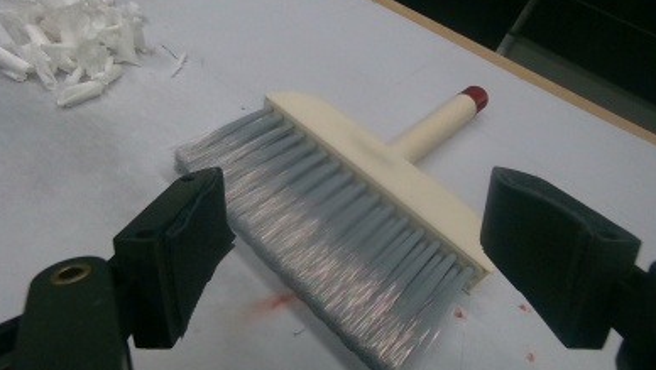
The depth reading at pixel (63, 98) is 20.7 cm.
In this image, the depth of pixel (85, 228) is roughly 16.1 cm.
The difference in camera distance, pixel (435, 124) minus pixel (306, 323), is 10.8 cm.
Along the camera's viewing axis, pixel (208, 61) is 27.3 cm out.
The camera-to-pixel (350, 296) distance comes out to 16.1 cm.
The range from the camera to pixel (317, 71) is 30.2 cm.
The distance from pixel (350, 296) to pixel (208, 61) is 20.6 cm.
